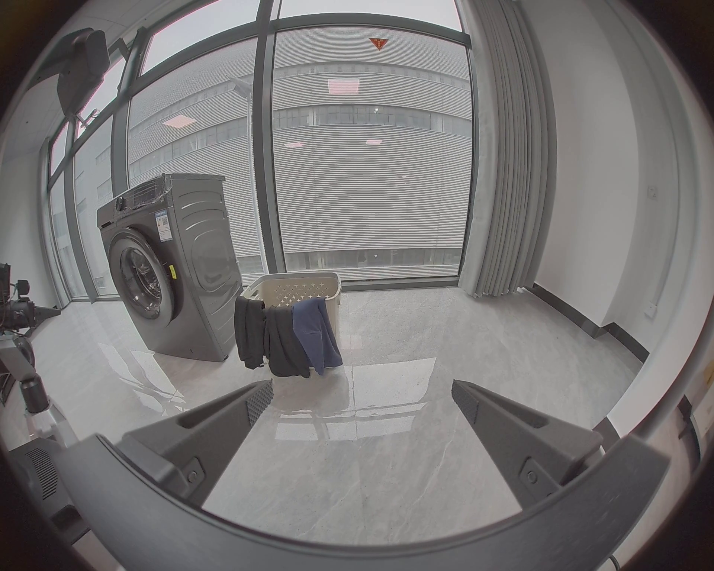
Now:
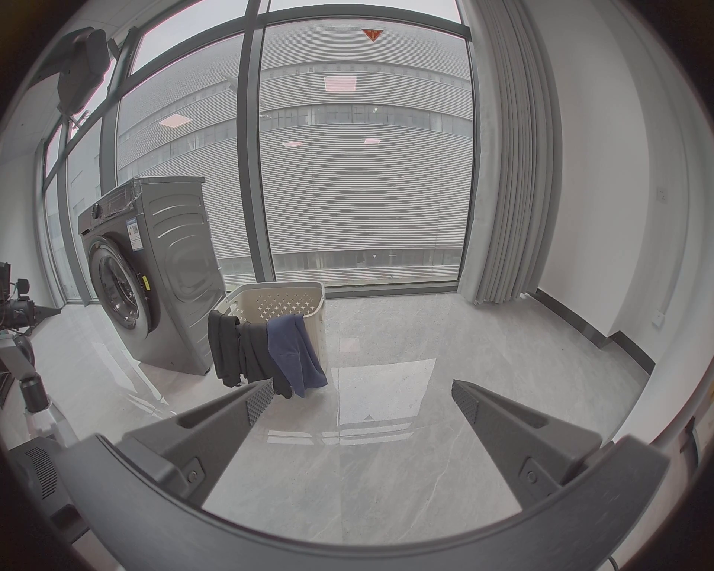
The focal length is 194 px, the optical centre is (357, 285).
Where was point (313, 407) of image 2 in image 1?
[329, 386]
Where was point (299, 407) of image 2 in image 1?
[316, 386]
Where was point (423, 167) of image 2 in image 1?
[426, 169]
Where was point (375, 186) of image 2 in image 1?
[381, 187]
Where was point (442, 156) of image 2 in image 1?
[443, 159]
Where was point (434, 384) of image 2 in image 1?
[439, 365]
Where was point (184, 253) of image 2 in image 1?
[208, 246]
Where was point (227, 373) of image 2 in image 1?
[251, 355]
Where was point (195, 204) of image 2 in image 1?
[217, 201]
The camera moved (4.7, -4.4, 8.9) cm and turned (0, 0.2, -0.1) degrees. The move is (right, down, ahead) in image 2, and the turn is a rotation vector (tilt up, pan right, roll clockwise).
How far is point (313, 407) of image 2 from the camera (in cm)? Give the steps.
Match in image 1: (329, 386)
Lens distortion: too large to triangulate
Estimated depth ≈ 62.4 cm
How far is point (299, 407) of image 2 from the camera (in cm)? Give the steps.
Match in image 1: (316, 386)
Lens distortion: too large to triangulate
Estimated depth ≈ 62.0 cm
